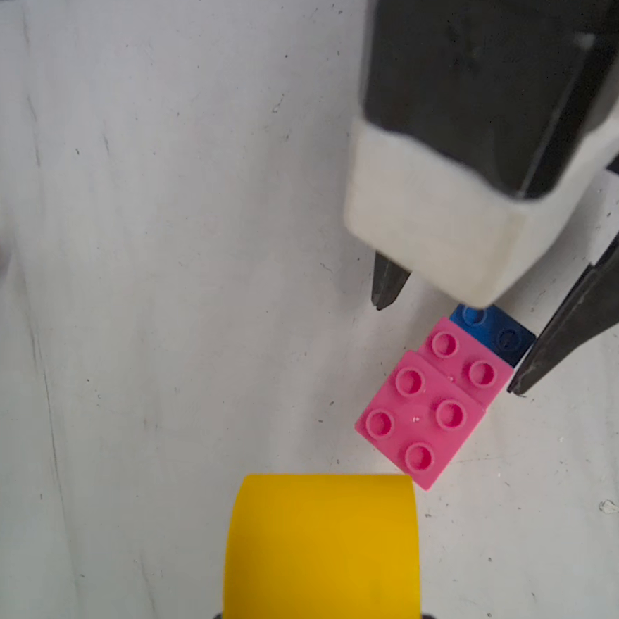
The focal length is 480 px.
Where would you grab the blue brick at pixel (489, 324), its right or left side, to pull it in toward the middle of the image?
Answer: left
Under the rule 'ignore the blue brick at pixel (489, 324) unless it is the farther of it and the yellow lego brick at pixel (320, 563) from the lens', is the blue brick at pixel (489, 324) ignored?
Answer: no
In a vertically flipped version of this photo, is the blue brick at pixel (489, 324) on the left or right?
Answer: right
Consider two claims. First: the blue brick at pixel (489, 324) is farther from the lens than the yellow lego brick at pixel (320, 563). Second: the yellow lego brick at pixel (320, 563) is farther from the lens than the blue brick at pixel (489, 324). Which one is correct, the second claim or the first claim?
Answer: the first claim
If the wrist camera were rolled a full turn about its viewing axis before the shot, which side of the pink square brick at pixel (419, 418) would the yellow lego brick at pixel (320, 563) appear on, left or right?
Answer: left
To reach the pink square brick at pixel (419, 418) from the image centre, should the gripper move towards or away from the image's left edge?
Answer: away from
